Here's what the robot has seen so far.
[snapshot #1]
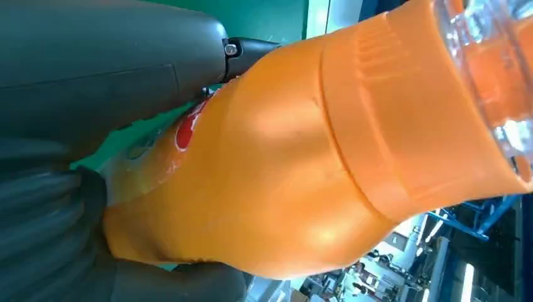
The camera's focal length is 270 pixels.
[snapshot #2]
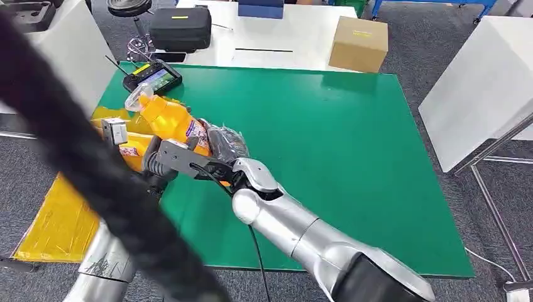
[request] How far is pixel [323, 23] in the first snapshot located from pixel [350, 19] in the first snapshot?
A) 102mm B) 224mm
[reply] B
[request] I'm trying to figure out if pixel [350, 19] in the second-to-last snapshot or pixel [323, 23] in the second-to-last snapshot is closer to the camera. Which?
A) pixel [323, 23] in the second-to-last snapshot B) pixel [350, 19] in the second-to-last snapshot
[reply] A
